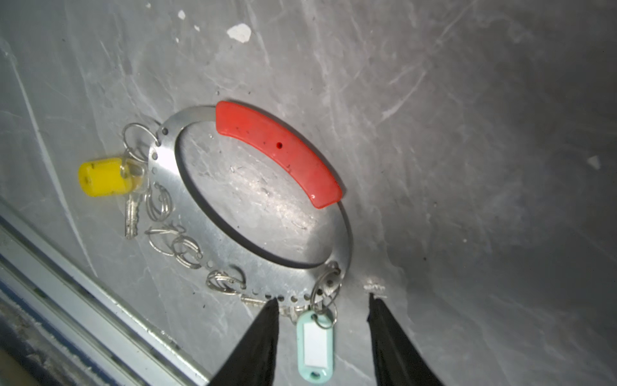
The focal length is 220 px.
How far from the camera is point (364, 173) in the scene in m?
0.113

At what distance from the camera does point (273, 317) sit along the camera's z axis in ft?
0.261

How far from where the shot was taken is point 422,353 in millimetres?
123

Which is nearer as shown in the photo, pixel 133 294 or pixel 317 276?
pixel 317 276

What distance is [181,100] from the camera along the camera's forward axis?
12.6 centimetres

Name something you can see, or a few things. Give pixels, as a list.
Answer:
- pale tag (315, 344)
- keyring (206, 230)

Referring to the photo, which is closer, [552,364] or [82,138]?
[552,364]

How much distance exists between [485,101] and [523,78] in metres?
0.017

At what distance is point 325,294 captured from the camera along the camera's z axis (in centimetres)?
12.4

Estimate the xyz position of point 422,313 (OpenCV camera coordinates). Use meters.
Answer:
(0.054, 0.066, 0.119)

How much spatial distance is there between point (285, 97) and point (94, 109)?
0.128 meters

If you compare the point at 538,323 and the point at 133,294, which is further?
the point at 133,294

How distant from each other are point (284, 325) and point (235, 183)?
0.284 feet

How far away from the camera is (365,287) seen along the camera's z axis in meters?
0.123

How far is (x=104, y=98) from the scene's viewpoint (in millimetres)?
135

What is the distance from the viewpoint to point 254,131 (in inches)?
4.57

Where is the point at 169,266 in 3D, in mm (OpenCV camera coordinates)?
(-103, 50, 145)

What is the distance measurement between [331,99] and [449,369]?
0.504 ft
